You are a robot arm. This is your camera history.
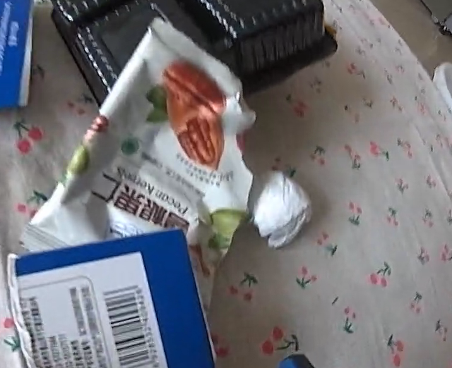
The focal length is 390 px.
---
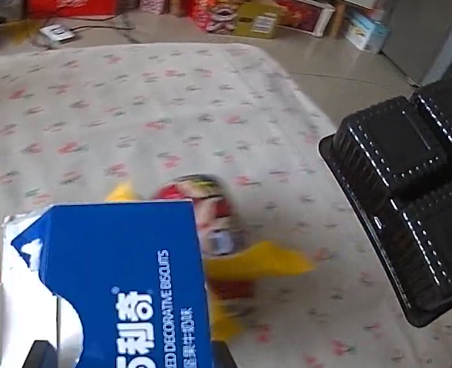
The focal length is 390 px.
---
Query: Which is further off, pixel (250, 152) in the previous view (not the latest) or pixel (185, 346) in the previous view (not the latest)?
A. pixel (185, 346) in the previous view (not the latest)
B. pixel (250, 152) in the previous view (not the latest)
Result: B. pixel (250, 152) in the previous view (not the latest)
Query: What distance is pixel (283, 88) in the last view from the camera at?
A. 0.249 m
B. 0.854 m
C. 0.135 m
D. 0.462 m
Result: D. 0.462 m
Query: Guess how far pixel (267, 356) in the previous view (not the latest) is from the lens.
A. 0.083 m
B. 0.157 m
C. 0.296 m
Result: B. 0.157 m
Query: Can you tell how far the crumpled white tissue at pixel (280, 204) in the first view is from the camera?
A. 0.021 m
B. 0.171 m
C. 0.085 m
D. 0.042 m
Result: B. 0.171 m
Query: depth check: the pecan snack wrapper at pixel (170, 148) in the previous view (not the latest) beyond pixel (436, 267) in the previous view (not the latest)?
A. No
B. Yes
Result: A. No
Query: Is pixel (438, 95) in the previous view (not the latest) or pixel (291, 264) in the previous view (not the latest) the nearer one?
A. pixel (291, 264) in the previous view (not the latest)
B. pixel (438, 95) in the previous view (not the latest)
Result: A. pixel (291, 264) in the previous view (not the latest)
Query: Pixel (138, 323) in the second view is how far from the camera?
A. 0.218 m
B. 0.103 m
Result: B. 0.103 m
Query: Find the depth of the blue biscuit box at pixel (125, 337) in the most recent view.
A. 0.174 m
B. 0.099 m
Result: B. 0.099 m
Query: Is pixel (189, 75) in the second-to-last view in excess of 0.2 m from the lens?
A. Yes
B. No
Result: B. No
